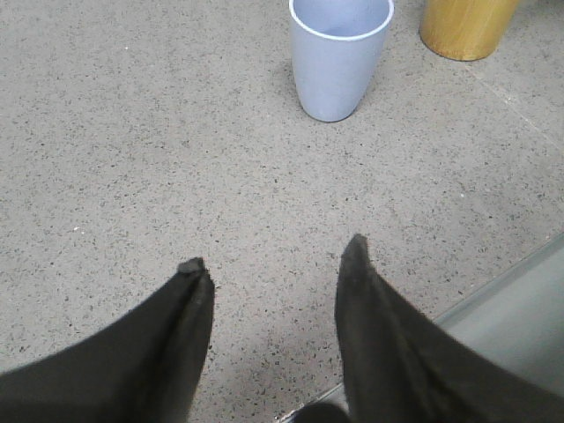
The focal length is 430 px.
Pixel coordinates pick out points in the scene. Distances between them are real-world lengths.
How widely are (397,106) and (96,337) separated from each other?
38.0cm

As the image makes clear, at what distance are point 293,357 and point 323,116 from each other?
208mm

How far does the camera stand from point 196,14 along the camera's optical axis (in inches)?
19.21

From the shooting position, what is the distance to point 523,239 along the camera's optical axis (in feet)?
1.114

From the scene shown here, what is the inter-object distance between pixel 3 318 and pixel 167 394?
0.960 ft

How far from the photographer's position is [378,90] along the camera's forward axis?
1.392ft

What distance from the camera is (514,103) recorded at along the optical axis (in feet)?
1.356

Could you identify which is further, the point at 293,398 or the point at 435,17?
the point at 435,17

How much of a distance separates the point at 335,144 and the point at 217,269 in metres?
0.154

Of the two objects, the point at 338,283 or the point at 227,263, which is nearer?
the point at 338,283

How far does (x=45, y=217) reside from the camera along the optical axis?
35.3cm

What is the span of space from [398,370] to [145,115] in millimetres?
377

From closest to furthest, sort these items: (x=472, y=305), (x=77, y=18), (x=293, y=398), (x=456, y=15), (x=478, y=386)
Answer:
(x=478, y=386), (x=293, y=398), (x=472, y=305), (x=456, y=15), (x=77, y=18)

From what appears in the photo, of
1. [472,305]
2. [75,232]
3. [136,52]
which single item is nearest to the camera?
[472,305]

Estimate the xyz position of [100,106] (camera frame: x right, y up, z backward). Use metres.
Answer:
(-0.175, 0.082, -0.417)

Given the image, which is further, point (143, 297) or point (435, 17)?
point (435, 17)

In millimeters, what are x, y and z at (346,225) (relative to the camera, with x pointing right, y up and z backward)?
(51, -27, -347)

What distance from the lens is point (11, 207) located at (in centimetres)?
35.8

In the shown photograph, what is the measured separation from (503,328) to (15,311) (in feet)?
1.133

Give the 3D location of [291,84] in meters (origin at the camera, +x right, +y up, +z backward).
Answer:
(0.008, 0.107, -0.430)

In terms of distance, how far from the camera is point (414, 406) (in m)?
0.073

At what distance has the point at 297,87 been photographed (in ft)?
1.271

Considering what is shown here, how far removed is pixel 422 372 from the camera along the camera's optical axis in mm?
72
